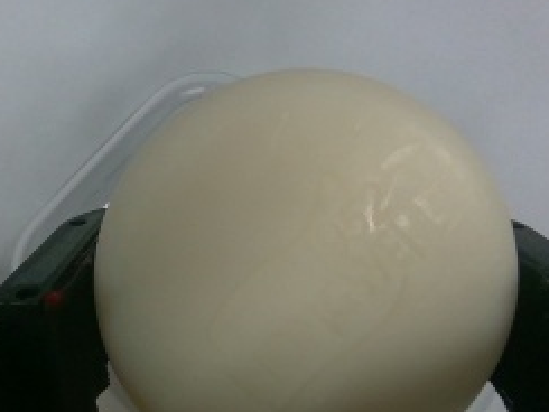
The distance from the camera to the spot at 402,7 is 16.4 centimeters.
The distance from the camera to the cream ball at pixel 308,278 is 7.0 centimeters.
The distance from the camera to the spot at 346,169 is 7.1 centimeters.
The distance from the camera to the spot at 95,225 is 9.0 centimeters.
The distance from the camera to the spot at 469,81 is 16.3 centimeters.
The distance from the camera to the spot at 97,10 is 16.4 centimeters.
